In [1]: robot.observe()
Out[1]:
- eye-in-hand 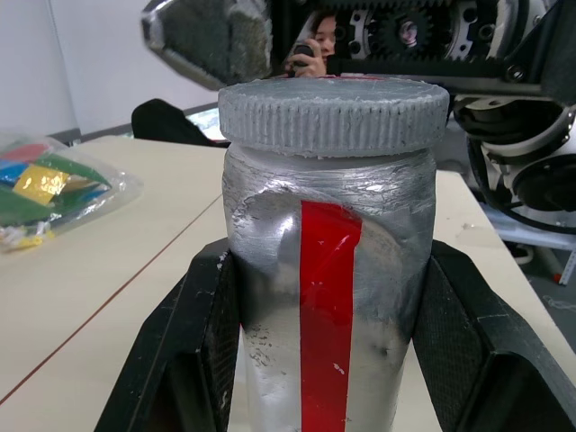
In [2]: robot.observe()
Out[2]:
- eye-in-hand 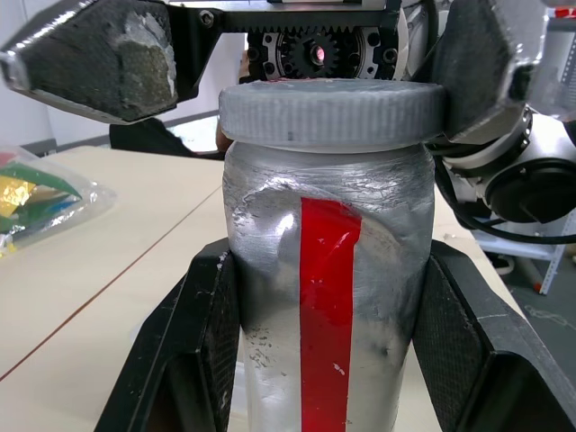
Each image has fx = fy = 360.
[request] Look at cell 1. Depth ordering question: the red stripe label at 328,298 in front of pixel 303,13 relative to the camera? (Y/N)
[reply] Y
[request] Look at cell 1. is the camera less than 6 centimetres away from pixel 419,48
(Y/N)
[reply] N
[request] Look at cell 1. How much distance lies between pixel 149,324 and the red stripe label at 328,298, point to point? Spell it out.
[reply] three centimetres
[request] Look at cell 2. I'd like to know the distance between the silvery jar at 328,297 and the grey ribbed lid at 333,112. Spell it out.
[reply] four centimetres
